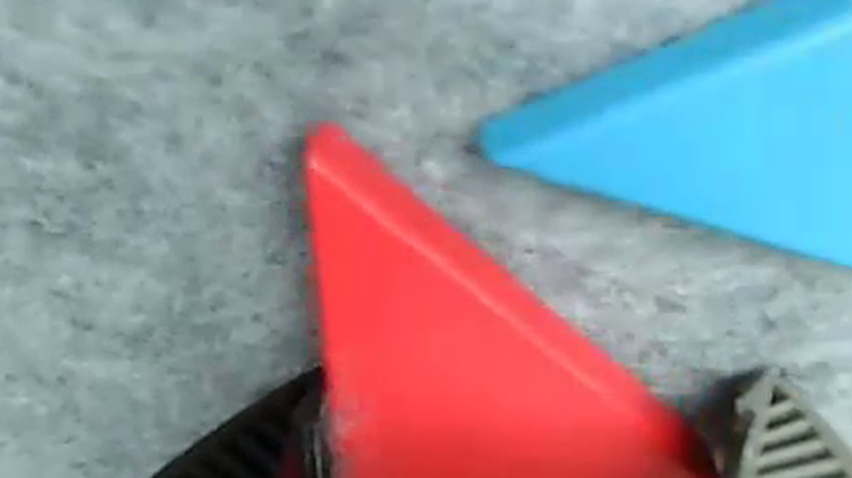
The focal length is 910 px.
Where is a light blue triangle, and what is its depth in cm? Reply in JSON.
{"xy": [740, 145], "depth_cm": 8.3}
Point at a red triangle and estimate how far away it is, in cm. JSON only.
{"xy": [469, 388], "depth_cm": 10.5}
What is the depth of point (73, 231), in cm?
10.5
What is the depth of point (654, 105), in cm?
8.2
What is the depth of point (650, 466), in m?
0.110
